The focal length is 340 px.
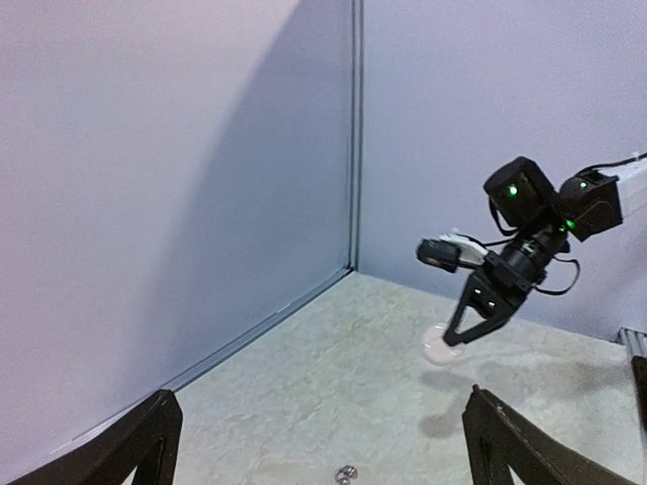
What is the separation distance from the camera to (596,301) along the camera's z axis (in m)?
0.59

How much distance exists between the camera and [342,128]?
79.9cm

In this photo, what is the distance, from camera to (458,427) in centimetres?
41.3

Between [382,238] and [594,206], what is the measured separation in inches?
24.19

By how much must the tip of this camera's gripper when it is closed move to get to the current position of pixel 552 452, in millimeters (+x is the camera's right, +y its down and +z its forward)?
(52, -4, -37)

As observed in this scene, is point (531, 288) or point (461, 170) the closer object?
point (531, 288)

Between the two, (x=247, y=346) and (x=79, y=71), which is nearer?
(x=79, y=71)

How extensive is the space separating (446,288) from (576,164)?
43.5 cm

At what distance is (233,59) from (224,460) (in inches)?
23.11

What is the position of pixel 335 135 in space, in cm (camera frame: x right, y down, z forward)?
(3.4, -23.6, 78.0)

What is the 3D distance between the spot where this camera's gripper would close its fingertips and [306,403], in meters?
0.43

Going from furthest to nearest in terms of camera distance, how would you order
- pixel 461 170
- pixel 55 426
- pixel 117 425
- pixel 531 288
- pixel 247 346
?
pixel 461 170 > pixel 247 346 > pixel 55 426 > pixel 531 288 > pixel 117 425

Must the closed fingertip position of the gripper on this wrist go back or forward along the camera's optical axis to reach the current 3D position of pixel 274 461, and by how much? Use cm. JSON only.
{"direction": "forward", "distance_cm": 28.3}

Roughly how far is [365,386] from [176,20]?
2.022 ft

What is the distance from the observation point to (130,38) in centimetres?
34.6

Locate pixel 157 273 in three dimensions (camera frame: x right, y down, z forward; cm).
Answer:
(-24.0, 5.3, 46.7)

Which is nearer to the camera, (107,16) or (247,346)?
(107,16)

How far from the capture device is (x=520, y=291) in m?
0.31

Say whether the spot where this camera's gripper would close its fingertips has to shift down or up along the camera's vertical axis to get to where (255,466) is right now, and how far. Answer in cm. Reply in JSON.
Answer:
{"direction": "down", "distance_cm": 23.8}

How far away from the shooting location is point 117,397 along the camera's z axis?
0.43m

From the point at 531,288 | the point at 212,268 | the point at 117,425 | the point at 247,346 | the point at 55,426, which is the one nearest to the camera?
the point at 117,425

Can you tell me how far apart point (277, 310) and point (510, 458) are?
68.9 cm

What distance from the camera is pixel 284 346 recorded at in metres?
0.60

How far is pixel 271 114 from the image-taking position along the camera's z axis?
1.948 feet

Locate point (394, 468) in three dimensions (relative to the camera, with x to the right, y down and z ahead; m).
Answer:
(0.094, 0.292, 0.361)

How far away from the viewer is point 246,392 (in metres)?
0.49

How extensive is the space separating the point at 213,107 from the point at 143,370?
0.43 m
